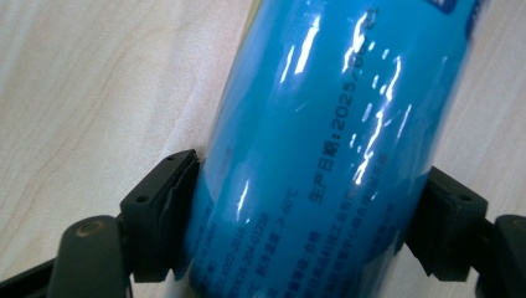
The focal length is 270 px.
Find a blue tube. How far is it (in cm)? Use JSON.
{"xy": [316, 164], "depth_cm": 5.7}
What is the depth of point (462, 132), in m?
0.114
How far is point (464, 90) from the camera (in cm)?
11.2
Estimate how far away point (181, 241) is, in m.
0.075
